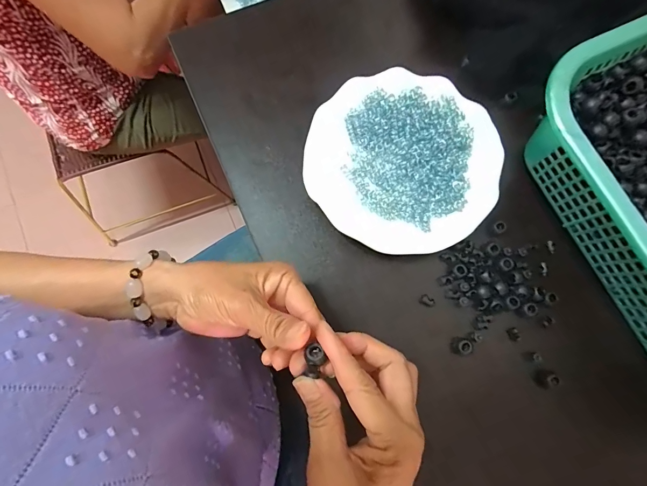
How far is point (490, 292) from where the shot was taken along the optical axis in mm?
327

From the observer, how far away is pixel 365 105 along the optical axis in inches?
14.03

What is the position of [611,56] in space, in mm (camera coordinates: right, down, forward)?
(240, -155, 295)

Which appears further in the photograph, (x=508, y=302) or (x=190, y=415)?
(x=508, y=302)

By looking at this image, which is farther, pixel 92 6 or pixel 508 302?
pixel 92 6

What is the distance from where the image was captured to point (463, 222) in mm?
331

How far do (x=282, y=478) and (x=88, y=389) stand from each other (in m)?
0.336

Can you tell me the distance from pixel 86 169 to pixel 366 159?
696 mm

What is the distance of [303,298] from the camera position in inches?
10.19

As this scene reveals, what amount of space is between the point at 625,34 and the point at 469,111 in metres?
0.124

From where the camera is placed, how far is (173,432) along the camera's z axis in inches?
8.48

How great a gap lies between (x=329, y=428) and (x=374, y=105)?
290 millimetres

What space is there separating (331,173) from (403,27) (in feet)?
0.718

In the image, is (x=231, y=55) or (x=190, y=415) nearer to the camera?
(x=190, y=415)

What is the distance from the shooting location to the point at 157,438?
20.2cm

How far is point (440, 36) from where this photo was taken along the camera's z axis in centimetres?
40.1

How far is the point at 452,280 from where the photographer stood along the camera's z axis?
0.336m

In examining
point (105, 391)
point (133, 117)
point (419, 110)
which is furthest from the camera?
point (133, 117)

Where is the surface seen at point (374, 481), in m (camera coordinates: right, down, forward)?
(0.029, 0.133, 0.198)

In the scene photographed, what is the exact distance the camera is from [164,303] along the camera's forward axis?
0.266 meters

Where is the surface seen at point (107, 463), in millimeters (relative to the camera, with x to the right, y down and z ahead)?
(-105, 108, 173)

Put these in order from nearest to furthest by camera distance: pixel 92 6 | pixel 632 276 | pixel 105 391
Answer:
pixel 105 391 < pixel 632 276 < pixel 92 6

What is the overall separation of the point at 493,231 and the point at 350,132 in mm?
170
